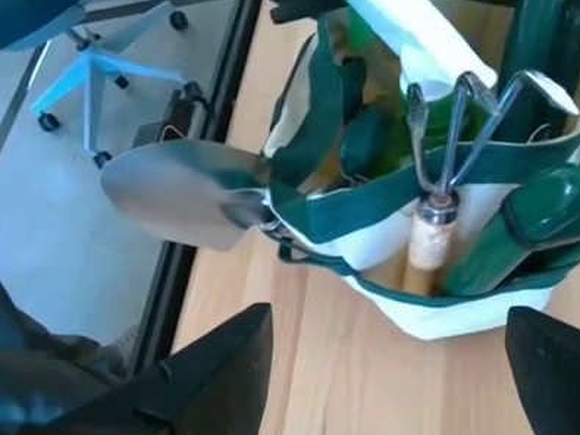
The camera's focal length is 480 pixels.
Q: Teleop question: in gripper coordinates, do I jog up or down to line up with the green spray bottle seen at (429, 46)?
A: up
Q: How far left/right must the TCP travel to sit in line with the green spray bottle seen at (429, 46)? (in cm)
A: right 1.8
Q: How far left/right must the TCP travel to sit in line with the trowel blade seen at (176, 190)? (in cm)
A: left 7.8
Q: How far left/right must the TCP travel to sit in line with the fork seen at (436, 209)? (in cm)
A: right 2.0
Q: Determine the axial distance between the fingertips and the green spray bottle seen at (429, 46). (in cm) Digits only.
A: 9.5
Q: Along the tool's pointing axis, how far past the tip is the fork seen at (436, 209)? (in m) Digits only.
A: 0.068
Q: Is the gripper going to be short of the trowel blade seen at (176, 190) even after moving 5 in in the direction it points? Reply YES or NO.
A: NO.
